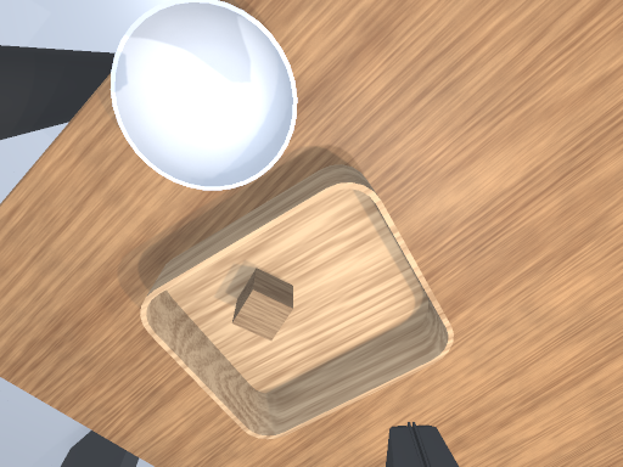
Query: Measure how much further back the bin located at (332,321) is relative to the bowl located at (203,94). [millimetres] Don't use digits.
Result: Ninety-three millimetres
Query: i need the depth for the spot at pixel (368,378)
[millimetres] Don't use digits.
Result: Three hundred eighty-four millimetres
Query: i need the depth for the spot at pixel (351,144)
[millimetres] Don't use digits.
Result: Three hundred thirty-five millimetres
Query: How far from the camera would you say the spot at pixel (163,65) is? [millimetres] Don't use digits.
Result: Two hundred ninety-four millimetres
